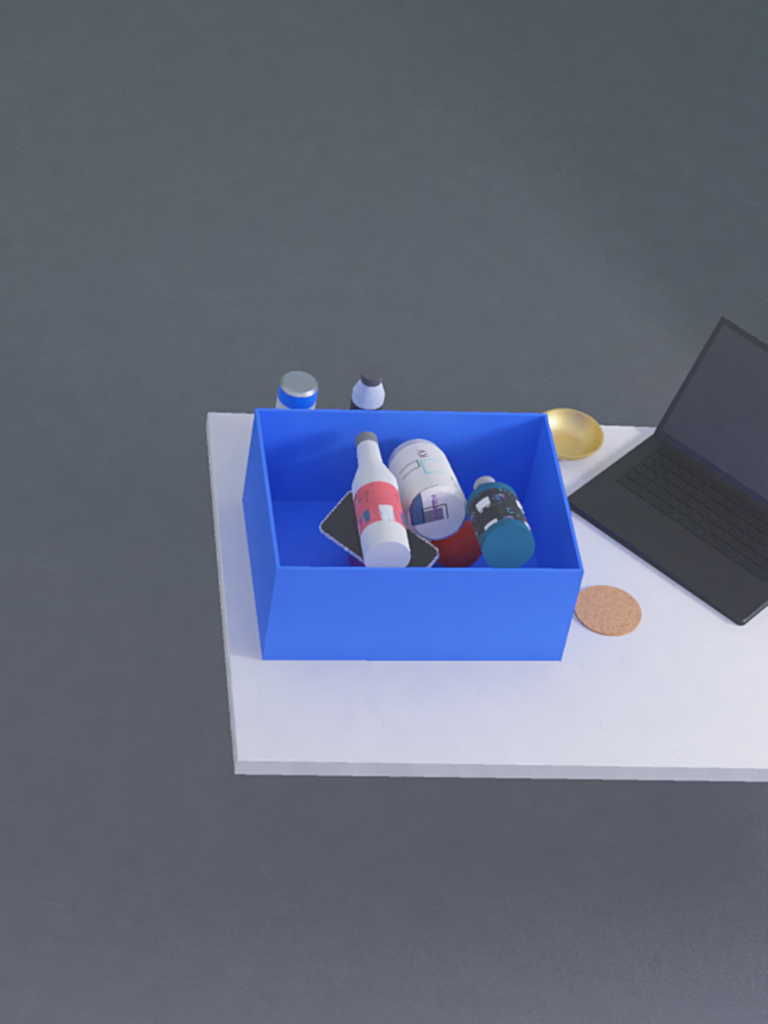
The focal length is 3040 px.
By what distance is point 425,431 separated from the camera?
411.9 cm

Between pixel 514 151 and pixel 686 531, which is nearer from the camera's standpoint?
pixel 686 531

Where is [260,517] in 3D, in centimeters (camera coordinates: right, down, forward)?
(-16.2, 0.7, 399.5)

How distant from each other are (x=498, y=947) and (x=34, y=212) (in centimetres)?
184.6

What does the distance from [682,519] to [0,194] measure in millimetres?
1980

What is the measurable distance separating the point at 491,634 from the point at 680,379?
68.67 inches

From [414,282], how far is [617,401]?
1.527 feet

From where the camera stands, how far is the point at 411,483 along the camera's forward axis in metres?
4.02

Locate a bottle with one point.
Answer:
(378, 508)

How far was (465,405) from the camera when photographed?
5.50 metres

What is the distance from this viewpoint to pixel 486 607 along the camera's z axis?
3.94 meters

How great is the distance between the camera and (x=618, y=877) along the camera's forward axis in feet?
15.58

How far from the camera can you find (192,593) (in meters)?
5.07

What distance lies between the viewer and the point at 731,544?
13.860 ft

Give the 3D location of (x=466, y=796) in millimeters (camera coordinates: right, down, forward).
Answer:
(131, 451, 4826)

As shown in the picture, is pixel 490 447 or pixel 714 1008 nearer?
pixel 490 447

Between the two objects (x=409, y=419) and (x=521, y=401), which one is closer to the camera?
(x=409, y=419)

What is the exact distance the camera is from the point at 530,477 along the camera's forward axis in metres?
4.20
